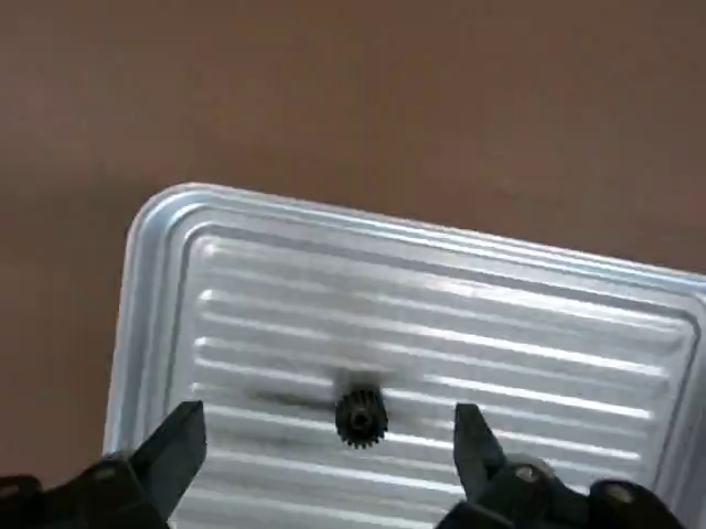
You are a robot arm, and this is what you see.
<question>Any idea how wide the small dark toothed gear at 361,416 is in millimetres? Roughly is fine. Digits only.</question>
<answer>21</answer>
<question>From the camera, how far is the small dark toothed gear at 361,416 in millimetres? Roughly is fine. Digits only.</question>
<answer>176</answer>
